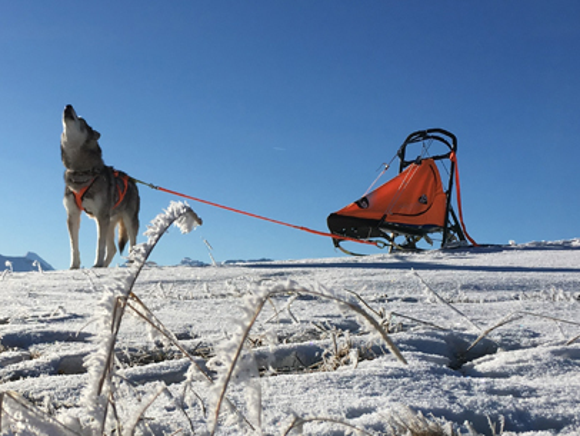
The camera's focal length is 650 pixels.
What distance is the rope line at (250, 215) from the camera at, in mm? 3836 millimetres
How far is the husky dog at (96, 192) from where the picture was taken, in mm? 3919 millimetres
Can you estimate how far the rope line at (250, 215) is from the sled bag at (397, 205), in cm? 114.6 centimetres
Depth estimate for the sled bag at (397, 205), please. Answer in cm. 437.2 centimetres
